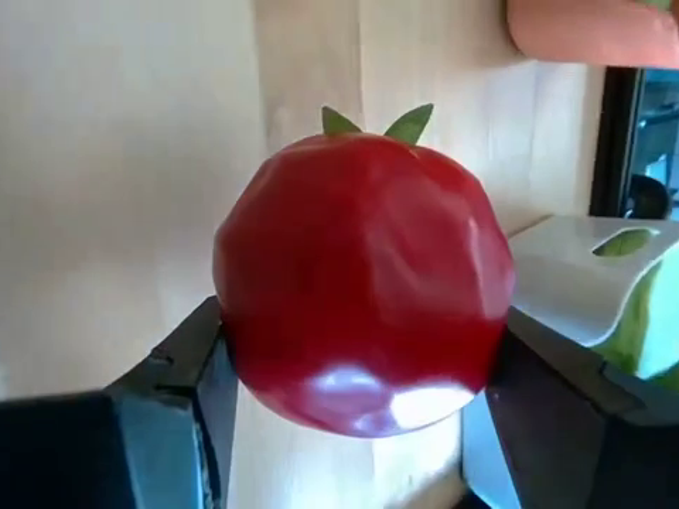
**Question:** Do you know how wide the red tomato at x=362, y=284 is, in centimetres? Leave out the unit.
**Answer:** 6

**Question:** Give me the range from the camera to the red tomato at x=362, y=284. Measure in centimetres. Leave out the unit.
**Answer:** 7

